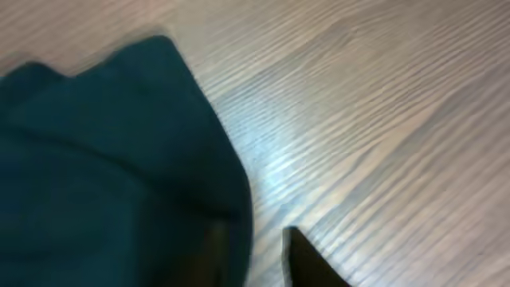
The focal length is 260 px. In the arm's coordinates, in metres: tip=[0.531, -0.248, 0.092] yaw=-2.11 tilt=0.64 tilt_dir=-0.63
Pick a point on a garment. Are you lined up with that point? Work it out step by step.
Garment: at (123, 175)
Where the gripper would land, going straight down: (245, 214)
Error right in the image ≈ -0.089 m
Error up in the image ≈ 0.026 m
Image right, in the arm's axes = (cos(yaw), sin(yaw)) = (cos(-2.11), sin(-2.11)) = (-0.513, -0.858)
Image up, in the arm's axes = (-sin(yaw), cos(yaw)) = (0.858, -0.513)
Move = error right · image right + error up · image up = -0.089 · (-0.513, -0.858) + 0.026 · (0.858, -0.513) = (0.068, 0.063) m
New position = tip + move = (0.531, -0.248) + (0.068, 0.063) = (0.599, -0.185) m
Length of the move = √(0.068² + 0.063²) = 0.093 m
Lined up (within 0.02 m)? 0.093 ≥ 0.02, so no
